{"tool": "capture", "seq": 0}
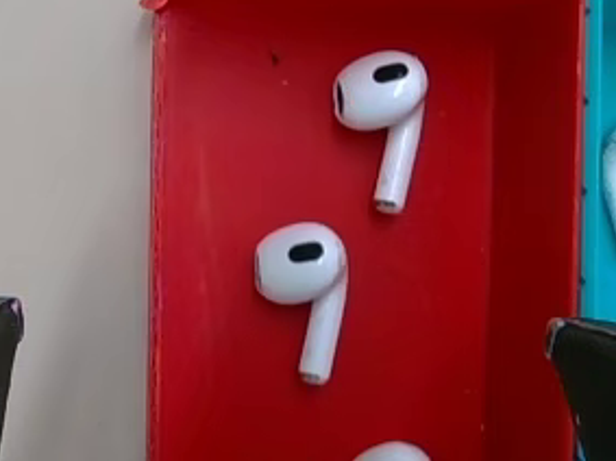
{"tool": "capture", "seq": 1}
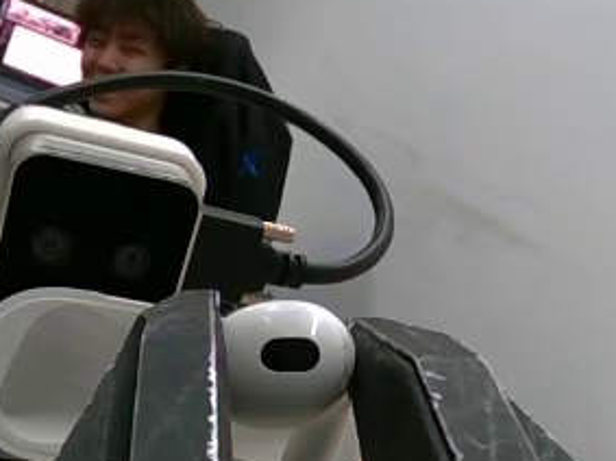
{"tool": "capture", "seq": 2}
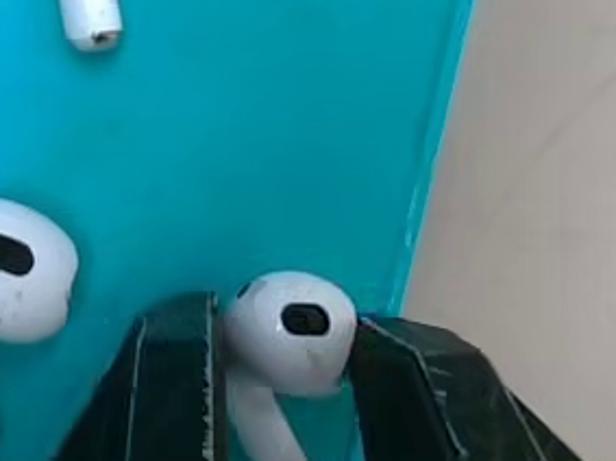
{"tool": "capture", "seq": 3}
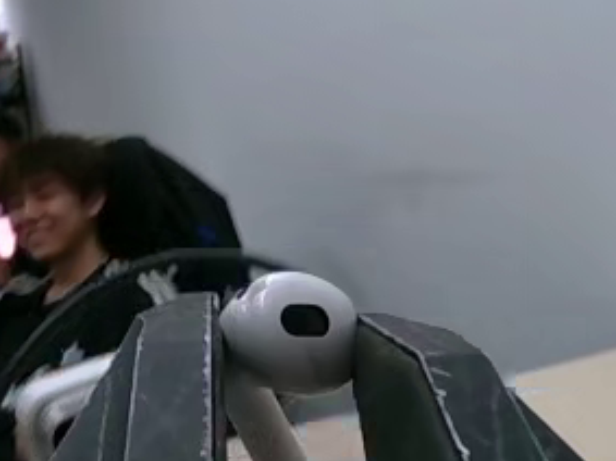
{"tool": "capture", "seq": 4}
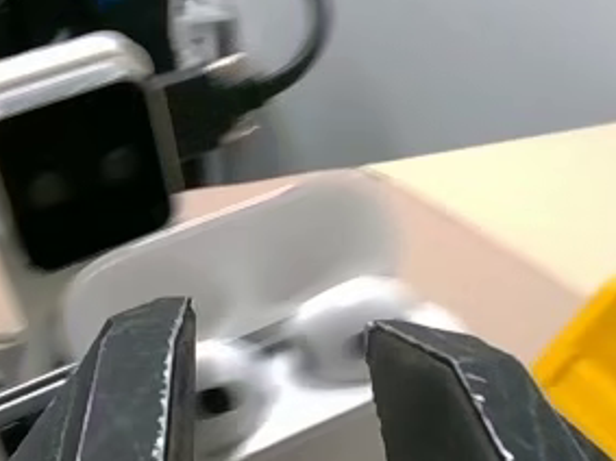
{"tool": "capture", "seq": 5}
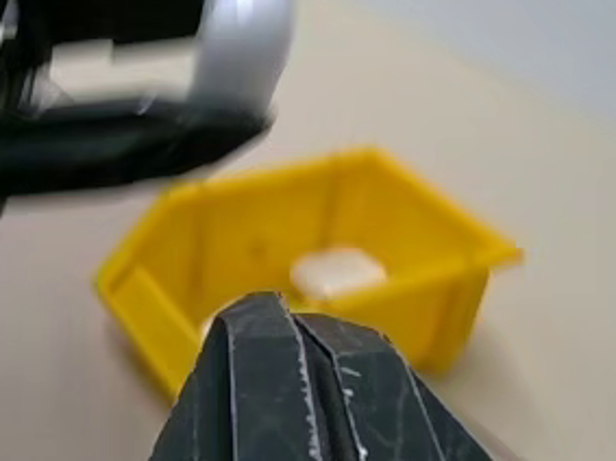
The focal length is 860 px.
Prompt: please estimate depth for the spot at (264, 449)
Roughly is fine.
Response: That's 6 centimeters.

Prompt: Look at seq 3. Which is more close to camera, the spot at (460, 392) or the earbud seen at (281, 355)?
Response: That's the spot at (460, 392).

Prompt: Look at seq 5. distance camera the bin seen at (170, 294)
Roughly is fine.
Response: The camera is 44 centimeters from the bin seen at (170, 294).

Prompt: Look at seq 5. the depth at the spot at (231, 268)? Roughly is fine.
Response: It's 45 centimeters away.

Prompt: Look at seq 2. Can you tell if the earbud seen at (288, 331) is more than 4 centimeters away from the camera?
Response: Yep

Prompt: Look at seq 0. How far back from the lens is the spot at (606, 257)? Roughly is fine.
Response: Roughly 19 centimeters from the viewpoint.

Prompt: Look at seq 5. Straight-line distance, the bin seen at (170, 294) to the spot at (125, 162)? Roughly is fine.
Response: Somewhere around 23 centimeters.

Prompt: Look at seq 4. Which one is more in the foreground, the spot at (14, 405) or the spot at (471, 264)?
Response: The spot at (14, 405) is the nearer one.

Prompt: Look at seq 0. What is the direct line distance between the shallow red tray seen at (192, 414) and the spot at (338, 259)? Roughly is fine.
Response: 4 centimeters or so.

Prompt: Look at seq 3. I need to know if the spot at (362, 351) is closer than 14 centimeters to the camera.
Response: Yep

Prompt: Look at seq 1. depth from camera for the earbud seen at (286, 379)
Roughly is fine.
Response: The earbud seen at (286, 379) sits about 9 centimeters away.

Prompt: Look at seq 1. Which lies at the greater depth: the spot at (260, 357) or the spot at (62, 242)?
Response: The spot at (62, 242), it's more distant.

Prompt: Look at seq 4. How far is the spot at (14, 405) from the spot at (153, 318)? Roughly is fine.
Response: Estimated: 19 centimeters.

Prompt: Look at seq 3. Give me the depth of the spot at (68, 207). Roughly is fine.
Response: I'd say 125 centimeters.

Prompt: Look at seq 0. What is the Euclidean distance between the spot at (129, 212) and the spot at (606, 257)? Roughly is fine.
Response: ~10 centimeters

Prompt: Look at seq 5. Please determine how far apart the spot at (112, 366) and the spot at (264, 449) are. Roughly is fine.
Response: 37 centimeters or so.

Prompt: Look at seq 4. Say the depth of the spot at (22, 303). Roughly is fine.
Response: The spot at (22, 303) sits about 21 centimeters away.

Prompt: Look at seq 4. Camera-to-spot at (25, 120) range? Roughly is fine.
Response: Depth: 19 centimeters.

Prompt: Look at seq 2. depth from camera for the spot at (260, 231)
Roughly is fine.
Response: That's 10 centimeters.

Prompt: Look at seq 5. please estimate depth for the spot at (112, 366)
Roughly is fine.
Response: Somewhere near 42 centimeters.

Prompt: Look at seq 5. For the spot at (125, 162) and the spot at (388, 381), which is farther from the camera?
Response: The spot at (125, 162), I'd say.

